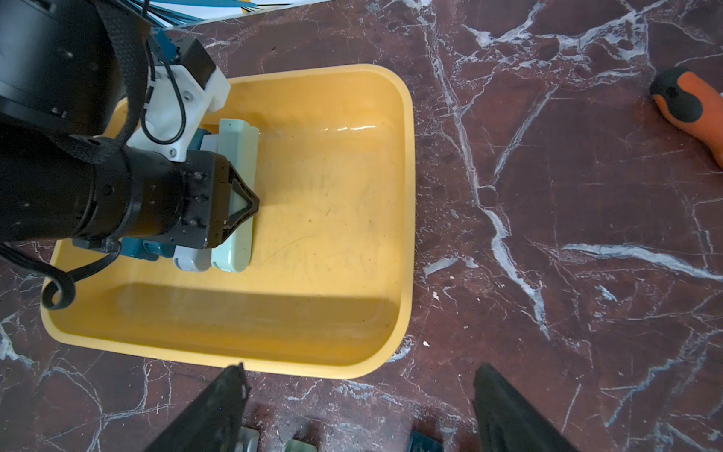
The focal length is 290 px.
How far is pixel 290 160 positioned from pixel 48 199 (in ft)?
0.72

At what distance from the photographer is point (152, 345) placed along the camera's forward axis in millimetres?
238

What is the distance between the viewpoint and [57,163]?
134 millimetres

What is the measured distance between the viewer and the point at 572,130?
0.28 m

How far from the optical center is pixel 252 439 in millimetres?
262

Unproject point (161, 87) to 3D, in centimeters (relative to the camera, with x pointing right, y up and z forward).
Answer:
(-14.9, 9.6, 20.7)

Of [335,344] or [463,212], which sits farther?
[463,212]

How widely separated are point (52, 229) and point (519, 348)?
32.1 centimetres

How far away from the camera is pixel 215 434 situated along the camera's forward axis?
7.9cm

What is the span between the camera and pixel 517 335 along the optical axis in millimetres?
251

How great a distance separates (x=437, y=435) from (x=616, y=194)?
9.91 inches

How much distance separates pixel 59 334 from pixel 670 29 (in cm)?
64.4

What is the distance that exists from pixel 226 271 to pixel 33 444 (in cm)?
27.3

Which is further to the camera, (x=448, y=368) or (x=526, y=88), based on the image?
(x=526, y=88)

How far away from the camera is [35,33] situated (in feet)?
0.34

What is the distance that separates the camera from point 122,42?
0.393 feet

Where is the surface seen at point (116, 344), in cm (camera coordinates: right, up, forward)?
(-20.6, -9.3, 24.1)

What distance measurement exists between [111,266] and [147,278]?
0.04 m

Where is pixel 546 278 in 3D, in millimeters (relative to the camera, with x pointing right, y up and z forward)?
(162, -42, 257)

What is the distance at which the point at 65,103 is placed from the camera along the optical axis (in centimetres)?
11.6

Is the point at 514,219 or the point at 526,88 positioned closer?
the point at 514,219
